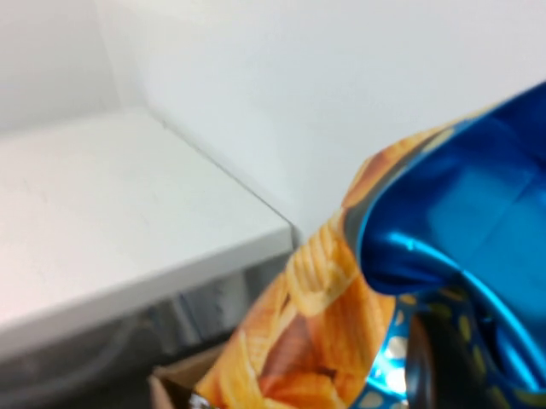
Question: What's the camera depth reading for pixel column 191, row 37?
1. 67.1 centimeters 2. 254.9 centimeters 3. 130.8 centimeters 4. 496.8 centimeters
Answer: 1

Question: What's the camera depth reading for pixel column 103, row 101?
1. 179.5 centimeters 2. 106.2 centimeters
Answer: 2

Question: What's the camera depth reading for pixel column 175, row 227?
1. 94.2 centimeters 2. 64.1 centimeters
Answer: 2

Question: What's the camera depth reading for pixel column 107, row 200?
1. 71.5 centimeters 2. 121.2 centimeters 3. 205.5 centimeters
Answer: 1

